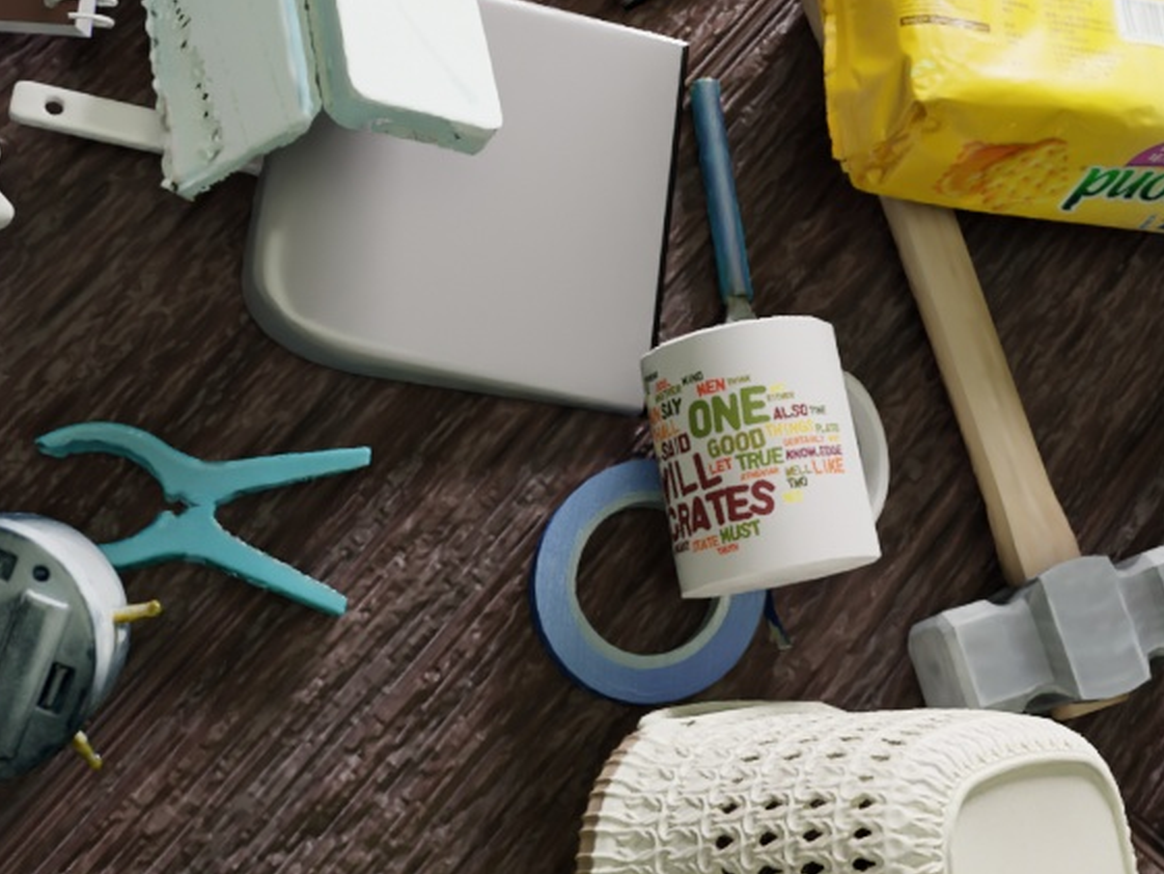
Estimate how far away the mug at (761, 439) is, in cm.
72.3
